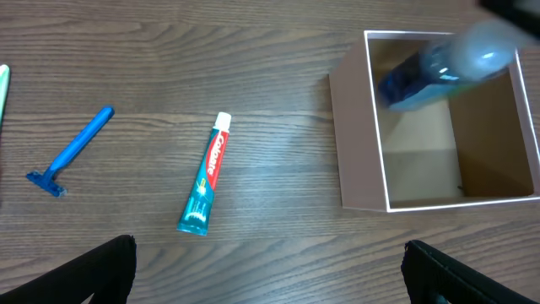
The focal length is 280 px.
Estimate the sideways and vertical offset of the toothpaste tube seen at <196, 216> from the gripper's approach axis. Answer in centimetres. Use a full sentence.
The gripper should go 8.5 cm to the left and 13.1 cm down.
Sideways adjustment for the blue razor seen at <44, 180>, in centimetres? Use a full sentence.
To line the gripper up with the blue razor seen at <44, 180>, it needs to move 24.6 cm to the left.
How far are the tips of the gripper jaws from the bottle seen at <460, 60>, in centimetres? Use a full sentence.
The straight-line distance between the gripper tips and the bottle seen at <460, 60> is 23.4 cm.
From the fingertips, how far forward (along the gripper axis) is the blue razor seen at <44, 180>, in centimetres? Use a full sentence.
Looking down the gripper's axis, the fingertips are behind the blue razor seen at <44, 180> by 18.0 cm.
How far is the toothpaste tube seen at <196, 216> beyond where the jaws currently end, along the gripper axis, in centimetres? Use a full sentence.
For the fingertips to be even with the toothpaste tube seen at <196, 216>, the arm must advance 17.8 cm.
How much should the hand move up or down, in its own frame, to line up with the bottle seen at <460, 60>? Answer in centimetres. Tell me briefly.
Shift 4.2 cm up.
